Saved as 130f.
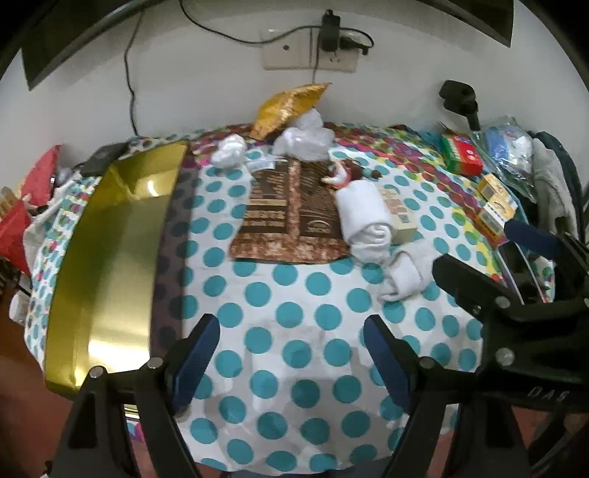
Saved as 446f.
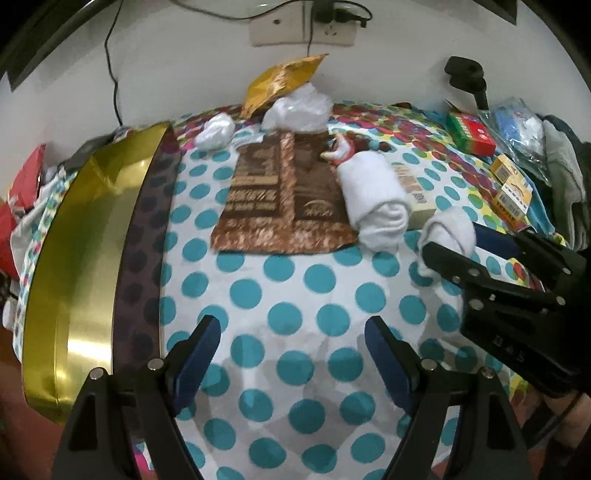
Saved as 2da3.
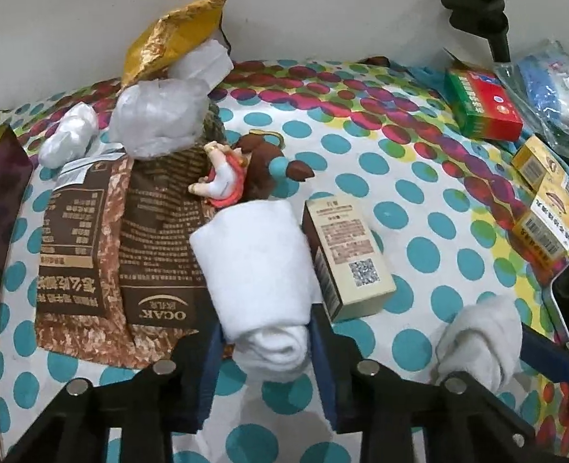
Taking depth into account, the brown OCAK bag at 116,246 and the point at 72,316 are 5 cm apart.
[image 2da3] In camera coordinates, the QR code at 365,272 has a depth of 14 cm.
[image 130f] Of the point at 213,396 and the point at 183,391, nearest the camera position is the point at 183,391.
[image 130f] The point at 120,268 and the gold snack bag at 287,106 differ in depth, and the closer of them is the point at 120,268.
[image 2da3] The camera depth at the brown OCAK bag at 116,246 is 12 cm.
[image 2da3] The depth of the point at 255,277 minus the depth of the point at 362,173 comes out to -11 cm.
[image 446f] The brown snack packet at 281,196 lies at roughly 17 cm from the camera.
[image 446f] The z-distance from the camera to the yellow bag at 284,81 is 23 cm.
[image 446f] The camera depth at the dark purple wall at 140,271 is 14 cm.
